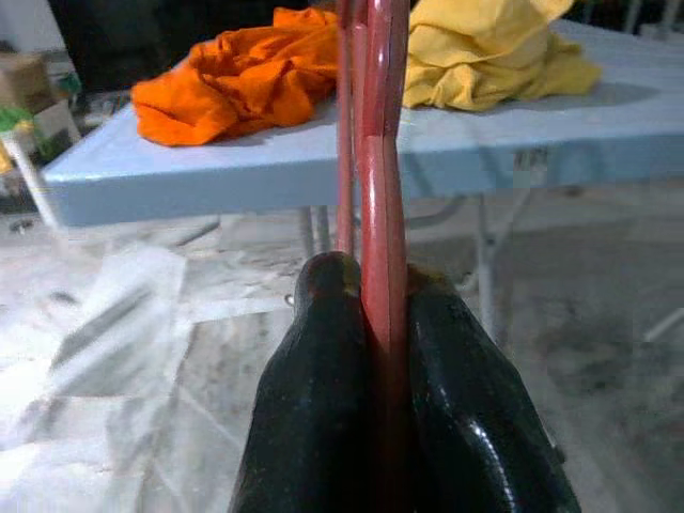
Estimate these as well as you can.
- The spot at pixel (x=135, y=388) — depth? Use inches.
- 42.4 in.
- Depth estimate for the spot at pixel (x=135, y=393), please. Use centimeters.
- 106.4 cm.
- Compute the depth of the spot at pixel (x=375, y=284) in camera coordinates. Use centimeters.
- 7.0 cm.
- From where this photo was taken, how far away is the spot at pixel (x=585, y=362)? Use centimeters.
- 104.1 cm.
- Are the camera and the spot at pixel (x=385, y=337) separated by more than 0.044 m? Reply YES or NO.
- YES.
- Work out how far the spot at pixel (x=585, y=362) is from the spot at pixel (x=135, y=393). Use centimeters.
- 109.1 cm.
